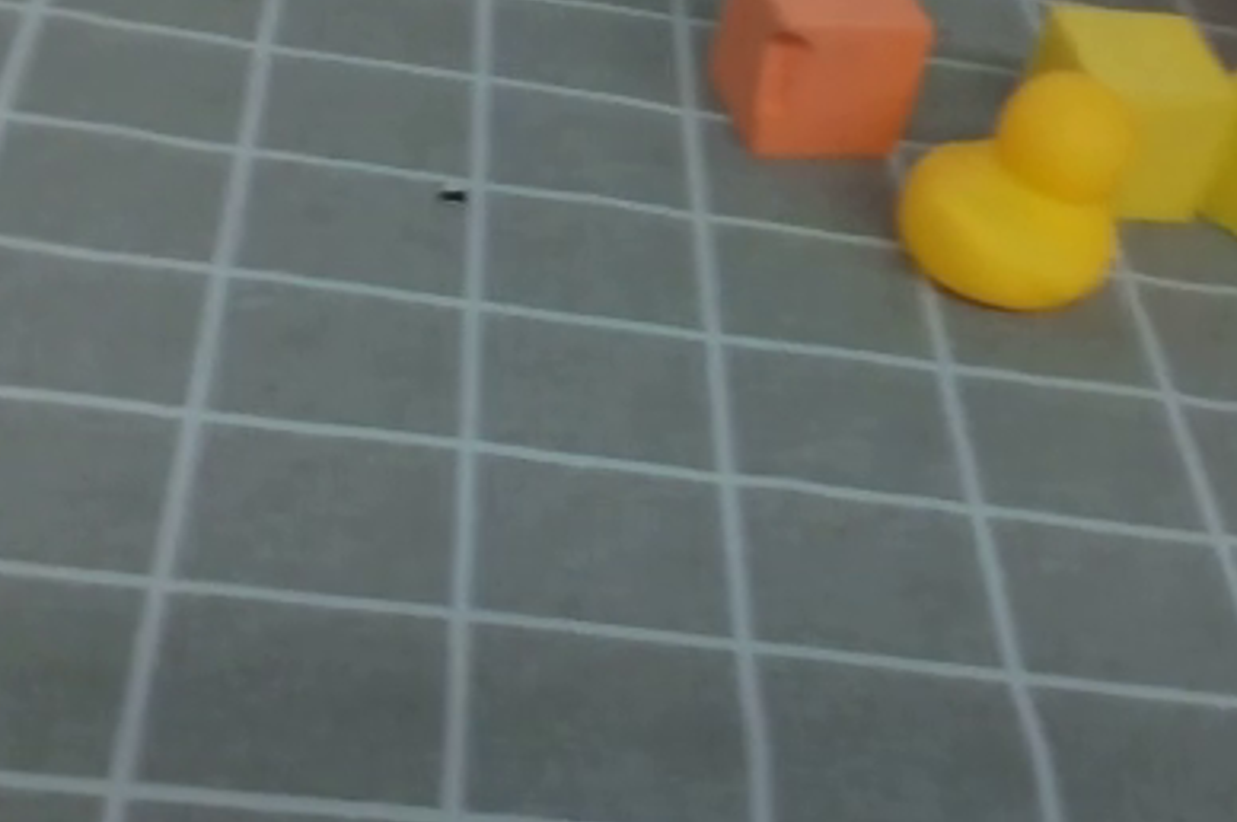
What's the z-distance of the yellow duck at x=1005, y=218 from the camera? 42.3 centimeters.
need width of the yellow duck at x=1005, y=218 4.4 centimeters.
